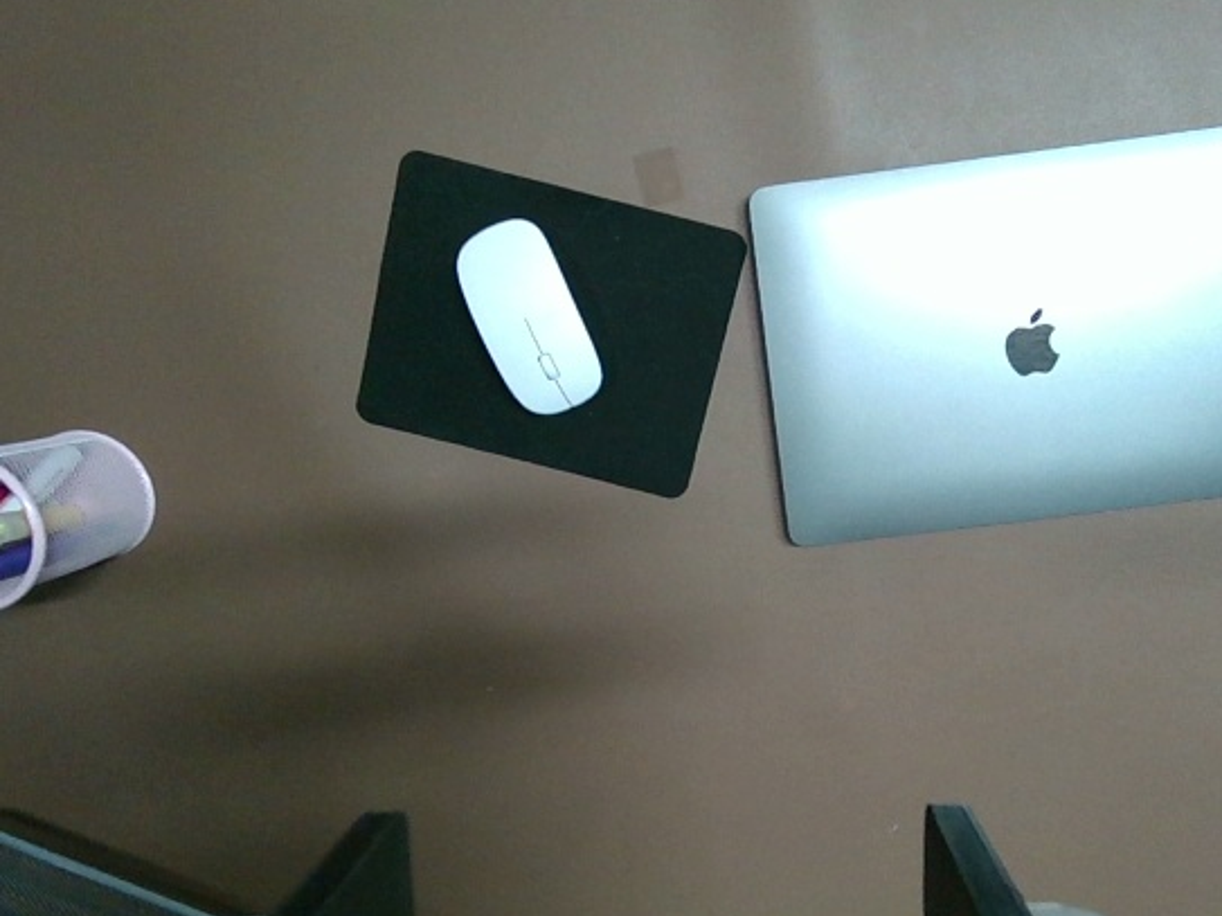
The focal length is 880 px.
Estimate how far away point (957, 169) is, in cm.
48.8
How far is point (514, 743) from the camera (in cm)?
56.6
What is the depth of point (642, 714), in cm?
56.0
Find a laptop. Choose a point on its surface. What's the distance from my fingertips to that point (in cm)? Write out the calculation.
Where the fingertips would meet: pixel (672, 827), depth ≈ 16.4 cm
Laptop: pixel (1047, 331), depth ≈ 50.3 cm
Forward = object depth − fingertip depth = 50.3 − 16.4 = 33.9 cm
Right of the fingertips ≈ 19.6 cm
Down from the fingertips ≈ -15.8 cm
Straight-line distance = √(forward² + right² + down²) = √(33.9² + 19.6² + (-15.8)²) = 42.2 cm
